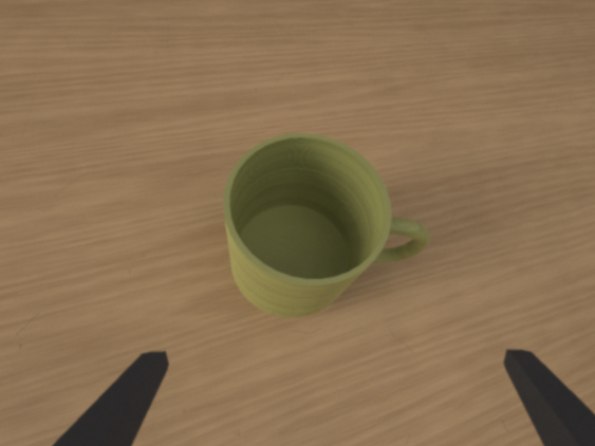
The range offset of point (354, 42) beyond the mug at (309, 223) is 9.2 cm.
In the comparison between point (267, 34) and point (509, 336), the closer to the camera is point (509, 336).
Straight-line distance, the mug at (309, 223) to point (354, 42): 20.8 cm.
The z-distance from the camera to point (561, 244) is 30.0 cm.
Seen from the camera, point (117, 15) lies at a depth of 33.8 cm.
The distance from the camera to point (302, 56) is 34.9 cm.
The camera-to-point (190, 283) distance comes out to 25.0 cm.
